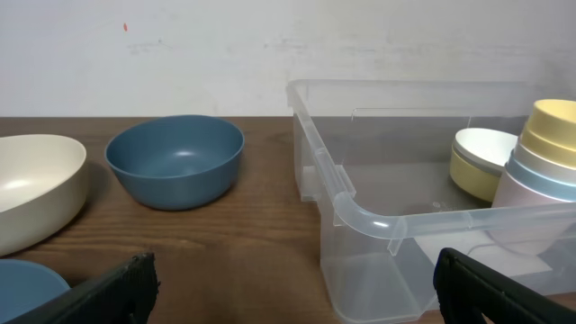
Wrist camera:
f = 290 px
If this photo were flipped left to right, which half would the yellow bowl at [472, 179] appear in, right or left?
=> Left.
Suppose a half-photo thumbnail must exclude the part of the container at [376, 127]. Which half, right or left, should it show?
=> Left.
